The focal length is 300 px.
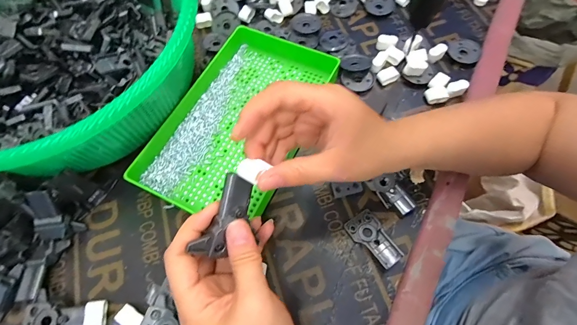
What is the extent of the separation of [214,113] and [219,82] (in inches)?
1.81

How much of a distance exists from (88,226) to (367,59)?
15.74 inches

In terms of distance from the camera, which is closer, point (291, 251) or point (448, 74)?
point (291, 251)

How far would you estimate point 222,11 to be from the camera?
45.1 cm

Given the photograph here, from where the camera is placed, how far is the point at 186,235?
203mm

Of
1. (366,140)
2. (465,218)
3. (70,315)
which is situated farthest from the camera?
(465,218)

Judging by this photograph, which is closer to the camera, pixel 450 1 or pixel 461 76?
pixel 461 76

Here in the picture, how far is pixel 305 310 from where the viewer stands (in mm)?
294

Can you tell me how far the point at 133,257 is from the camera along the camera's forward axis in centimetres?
32.2

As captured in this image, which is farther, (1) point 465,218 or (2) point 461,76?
(1) point 465,218

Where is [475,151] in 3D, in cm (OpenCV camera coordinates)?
(18.0, -1.0, 29.0)

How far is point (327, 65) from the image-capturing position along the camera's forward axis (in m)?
0.38

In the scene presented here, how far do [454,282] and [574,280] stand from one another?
18.2 centimetres

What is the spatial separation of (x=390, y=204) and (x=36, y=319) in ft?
1.19

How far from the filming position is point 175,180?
13.52 inches

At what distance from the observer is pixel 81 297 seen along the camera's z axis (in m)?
0.31

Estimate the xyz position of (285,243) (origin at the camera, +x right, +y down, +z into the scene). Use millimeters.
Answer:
(-3, 85, 319)

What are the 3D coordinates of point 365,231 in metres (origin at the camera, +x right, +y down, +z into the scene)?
(0.081, 0.073, 0.320)

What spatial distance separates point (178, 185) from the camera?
0.34m

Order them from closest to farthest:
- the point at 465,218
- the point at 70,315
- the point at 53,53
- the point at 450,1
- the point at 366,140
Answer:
the point at 366,140 → the point at 70,315 → the point at 53,53 → the point at 450,1 → the point at 465,218

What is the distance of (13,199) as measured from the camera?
0.31 m

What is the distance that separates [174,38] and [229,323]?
254mm

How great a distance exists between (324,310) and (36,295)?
0.28 metres
